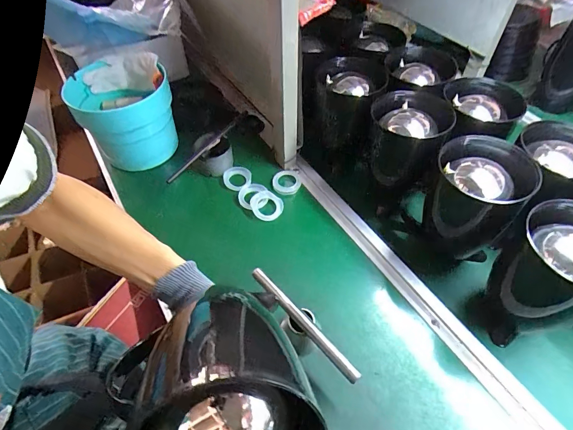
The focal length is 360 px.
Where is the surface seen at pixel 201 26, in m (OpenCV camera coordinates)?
(-0.216, -0.478, 0.911)

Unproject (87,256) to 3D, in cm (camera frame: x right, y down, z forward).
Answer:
(-22.6, 4.7, 40.9)

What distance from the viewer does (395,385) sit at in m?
0.496

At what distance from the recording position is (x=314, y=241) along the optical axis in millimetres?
663

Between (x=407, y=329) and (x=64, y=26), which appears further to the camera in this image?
(x=64, y=26)

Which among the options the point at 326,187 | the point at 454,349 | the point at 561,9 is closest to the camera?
the point at 454,349

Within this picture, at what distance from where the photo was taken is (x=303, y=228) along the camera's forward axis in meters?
0.681

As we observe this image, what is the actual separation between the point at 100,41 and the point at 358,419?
828 millimetres

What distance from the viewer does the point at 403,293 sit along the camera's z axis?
1.880 feet

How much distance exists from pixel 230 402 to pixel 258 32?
0.629 m

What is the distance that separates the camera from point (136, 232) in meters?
0.420

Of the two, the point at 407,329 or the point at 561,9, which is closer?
the point at 407,329

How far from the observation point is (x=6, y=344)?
26.9cm

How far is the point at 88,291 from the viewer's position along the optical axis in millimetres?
809

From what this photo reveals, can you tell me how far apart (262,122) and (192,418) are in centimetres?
69.1

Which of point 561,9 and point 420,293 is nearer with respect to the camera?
point 420,293

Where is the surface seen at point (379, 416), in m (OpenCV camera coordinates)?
(0.123, 0.267, 0.475)

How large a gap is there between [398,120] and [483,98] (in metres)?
0.159

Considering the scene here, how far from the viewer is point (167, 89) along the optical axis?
69.6cm

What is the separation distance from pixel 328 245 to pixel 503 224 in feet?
0.911

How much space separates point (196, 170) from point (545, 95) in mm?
847

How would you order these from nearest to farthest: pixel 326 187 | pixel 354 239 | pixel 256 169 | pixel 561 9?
pixel 354 239 < pixel 326 187 < pixel 256 169 < pixel 561 9

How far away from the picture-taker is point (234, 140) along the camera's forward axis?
0.842 m
